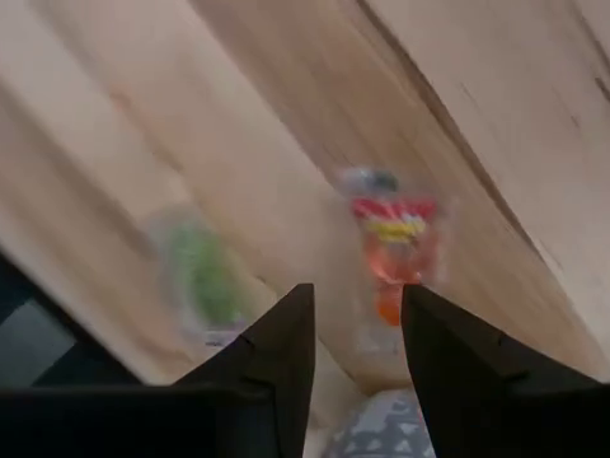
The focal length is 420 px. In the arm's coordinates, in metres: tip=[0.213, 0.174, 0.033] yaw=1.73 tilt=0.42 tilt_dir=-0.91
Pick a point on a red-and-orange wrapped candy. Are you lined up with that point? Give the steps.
Red-and-orange wrapped candy: at (394, 242)
Spot straight below the gripper: (399, 231)
Gap right in the picture ≈ -0.001 m
Gap up in the picture ≈ -0.004 m
Picture right, in the arm's axes = (cos(yaw), sin(yaw)) = (cos(1.73), sin(1.73)) = (-0.159, 0.987)
Picture up, in the arm's axes = (-sin(yaw), cos(yaw)) = (-0.987, -0.159)
Move = gap right · picture right + gap up · picture up = -0.001 · (-0.159, 0.987) + (-0.004) · (-0.987, -0.159) = (0.004, 0.000) m
New position = tip + move = (0.213, 0.174) + (0.004, 0.000) = (0.217, 0.174) m
Length of the move = √(0.004² + 0.000²) = 0.004 m
Lined up (within 0.02 m)? 0.004 < 0.02, so yes
